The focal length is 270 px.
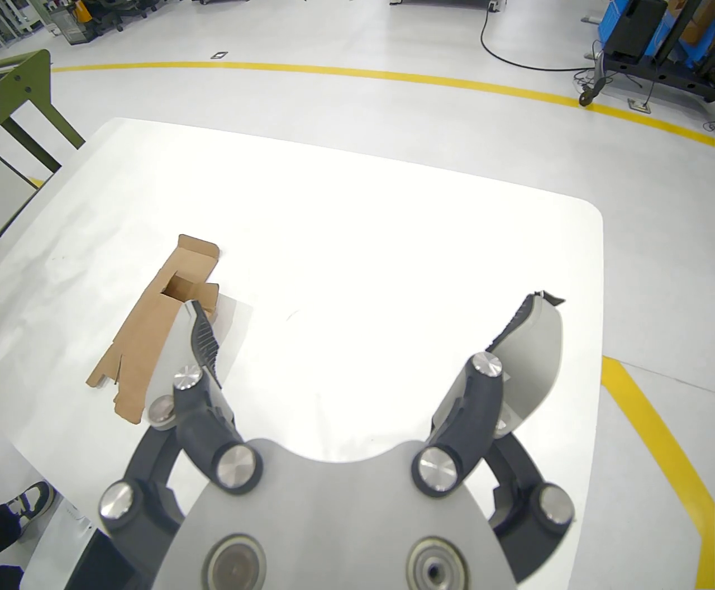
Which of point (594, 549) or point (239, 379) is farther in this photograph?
point (594, 549)

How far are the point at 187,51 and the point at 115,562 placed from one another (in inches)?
131.83

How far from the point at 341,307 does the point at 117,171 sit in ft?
1.771

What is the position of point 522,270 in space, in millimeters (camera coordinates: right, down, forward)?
(231, -18, 333)

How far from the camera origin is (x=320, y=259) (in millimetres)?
376

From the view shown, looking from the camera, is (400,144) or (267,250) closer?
(267,250)

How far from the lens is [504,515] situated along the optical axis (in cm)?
7.0

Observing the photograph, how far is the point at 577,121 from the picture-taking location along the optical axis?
1304 millimetres

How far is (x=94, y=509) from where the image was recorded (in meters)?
0.276

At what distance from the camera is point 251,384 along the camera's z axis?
317 mm

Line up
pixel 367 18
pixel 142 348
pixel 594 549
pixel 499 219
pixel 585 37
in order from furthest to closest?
pixel 367 18 > pixel 585 37 > pixel 594 549 > pixel 499 219 > pixel 142 348

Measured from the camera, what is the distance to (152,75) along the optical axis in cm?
216.8

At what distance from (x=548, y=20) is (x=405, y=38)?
3.985ft

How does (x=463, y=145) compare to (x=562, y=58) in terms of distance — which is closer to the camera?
(x=463, y=145)

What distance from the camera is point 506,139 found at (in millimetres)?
1295

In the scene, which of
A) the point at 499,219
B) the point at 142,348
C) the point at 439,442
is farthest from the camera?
the point at 499,219

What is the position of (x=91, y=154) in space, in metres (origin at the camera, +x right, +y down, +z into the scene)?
(-0.544, -0.285, 0.558)

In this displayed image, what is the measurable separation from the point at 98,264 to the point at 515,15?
319.0 centimetres

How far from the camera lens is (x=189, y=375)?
0.086 m

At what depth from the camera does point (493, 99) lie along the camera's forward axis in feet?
4.775

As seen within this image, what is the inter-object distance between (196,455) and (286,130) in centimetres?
179.3

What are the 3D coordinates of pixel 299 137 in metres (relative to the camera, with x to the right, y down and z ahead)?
(-0.244, -0.838, 1.512)

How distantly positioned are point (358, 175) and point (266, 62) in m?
2.254
